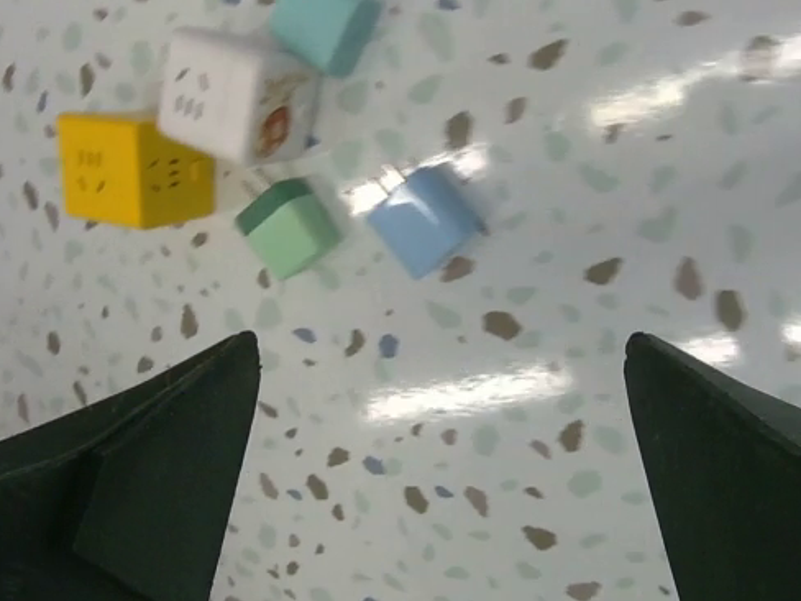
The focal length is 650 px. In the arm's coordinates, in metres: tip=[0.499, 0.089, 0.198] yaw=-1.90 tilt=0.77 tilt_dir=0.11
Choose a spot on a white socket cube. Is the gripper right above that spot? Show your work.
White socket cube: at (238, 99)
Spot straight below the gripper: (590, 242)
Gap right in the picture ≈ -0.157 m
Gap up in the picture ≈ 0.069 m
Picture right, in the arm's axes = (cos(yaw), sin(yaw)) = (cos(-1.90), sin(-1.90)) = (-0.323, -0.946)
Picture up, in the arm's axes = (-sin(yaw), cos(yaw)) = (0.946, -0.323)
Move = gap right × picture right + gap up × picture up = -0.157 × (-0.323, -0.946) + 0.069 × (0.946, -0.323) = (0.116, 0.126) m
Goal = tip + move = (0.499, 0.089) + (0.116, 0.126) = (0.615, 0.215) m
Distance to move = √(0.116² + 0.126²) = 0.171 m
Lined up (within 0.02 m)? 0.171 ≥ 0.02, so no
